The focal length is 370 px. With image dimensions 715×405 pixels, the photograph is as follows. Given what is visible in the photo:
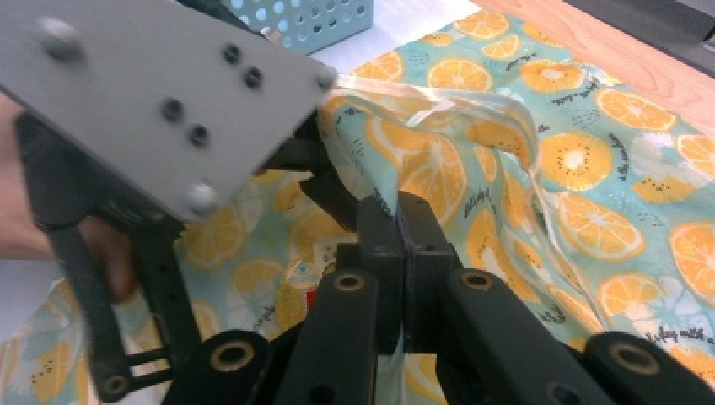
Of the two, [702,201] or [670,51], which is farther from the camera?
[670,51]

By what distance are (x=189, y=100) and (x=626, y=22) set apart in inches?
67.31

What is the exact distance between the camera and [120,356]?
114mm

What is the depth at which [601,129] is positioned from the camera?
0.255 metres

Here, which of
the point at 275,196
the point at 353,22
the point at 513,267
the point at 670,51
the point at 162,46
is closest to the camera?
the point at 162,46

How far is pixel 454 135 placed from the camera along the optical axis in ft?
0.590

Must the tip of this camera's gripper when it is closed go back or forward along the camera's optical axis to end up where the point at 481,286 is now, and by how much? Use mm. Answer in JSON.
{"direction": "back", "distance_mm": 23}

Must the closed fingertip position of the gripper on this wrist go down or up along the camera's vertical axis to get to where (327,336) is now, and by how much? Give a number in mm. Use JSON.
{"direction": "down", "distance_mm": 20}

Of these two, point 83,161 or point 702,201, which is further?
point 702,201

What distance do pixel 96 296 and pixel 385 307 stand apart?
8.6cm

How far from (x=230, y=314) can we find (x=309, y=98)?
0.490 ft

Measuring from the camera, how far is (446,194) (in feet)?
0.568

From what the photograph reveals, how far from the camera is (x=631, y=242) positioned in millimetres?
218

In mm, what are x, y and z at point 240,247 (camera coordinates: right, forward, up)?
(-73, 231, -29)

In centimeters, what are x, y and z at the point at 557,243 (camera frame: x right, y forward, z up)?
(11.9, 21.7, -2.5)

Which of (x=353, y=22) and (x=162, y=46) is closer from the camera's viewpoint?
(x=162, y=46)

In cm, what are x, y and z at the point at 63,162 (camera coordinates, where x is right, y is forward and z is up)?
(-6.8, 8.4, 0.9)

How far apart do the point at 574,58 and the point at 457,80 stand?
0.315 feet

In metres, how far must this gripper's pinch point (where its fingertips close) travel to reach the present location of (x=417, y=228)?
0.010

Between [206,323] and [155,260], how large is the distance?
0.424ft

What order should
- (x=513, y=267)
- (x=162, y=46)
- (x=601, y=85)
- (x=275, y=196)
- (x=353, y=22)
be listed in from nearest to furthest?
(x=162, y=46) < (x=513, y=267) < (x=275, y=196) < (x=601, y=85) < (x=353, y=22)

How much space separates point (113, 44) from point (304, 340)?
64 mm

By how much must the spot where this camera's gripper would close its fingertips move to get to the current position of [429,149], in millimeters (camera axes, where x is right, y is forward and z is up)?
(24, 55, 30)

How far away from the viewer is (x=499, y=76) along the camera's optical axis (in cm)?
29.4

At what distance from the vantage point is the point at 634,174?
0.240m

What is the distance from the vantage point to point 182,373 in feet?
0.221

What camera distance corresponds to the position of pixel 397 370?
105 mm
